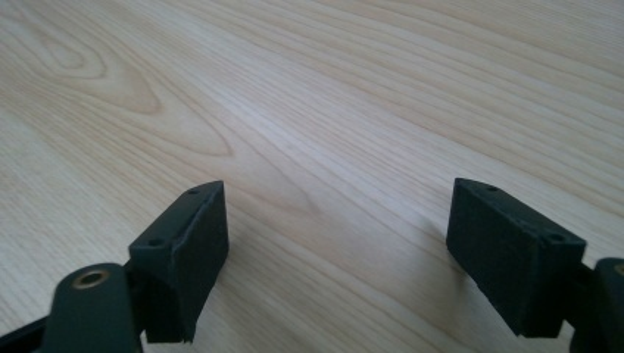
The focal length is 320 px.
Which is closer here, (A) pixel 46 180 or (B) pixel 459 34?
(A) pixel 46 180

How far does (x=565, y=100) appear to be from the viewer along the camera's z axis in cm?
14.0

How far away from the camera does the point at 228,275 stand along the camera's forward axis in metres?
0.105

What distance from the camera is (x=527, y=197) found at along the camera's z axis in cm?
11.9

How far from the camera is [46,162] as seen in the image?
125 millimetres

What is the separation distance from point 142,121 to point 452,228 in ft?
0.415

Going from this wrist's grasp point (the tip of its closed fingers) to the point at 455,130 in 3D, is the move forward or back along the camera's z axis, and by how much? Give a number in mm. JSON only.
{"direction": "forward", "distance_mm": 20}

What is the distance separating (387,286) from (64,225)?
11.4 centimetres

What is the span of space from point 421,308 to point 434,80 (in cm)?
9.9

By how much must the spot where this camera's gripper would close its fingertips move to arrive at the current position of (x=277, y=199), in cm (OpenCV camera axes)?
(-2.1, 0.2, 0.6)

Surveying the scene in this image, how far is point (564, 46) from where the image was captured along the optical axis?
155mm

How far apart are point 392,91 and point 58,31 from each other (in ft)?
0.557

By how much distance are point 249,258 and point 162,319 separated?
0.147 ft

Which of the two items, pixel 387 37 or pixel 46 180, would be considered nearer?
pixel 46 180

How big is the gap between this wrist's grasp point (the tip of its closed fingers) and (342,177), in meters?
0.012

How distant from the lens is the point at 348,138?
13.0cm

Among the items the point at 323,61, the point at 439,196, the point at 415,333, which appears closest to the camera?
the point at 415,333

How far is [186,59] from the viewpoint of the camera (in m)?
0.151

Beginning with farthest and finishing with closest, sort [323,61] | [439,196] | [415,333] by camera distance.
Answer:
[323,61] → [439,196] → [415,333]

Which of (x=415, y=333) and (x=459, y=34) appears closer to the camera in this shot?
(x=415, y=333)

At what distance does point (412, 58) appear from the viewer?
0.153m

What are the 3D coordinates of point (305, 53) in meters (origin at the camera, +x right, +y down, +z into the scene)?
(-0.003, -0.059, 0.153)

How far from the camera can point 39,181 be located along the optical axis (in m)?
0.121

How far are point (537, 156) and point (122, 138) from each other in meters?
0.167

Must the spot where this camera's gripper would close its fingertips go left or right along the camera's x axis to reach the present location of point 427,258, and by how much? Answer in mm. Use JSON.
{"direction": "right", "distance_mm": 30}

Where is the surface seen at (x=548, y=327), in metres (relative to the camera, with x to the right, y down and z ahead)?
(0.049, 0.031, 0.066)

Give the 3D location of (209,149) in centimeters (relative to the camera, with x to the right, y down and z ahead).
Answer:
(-4.1, -1.1, 12.8)
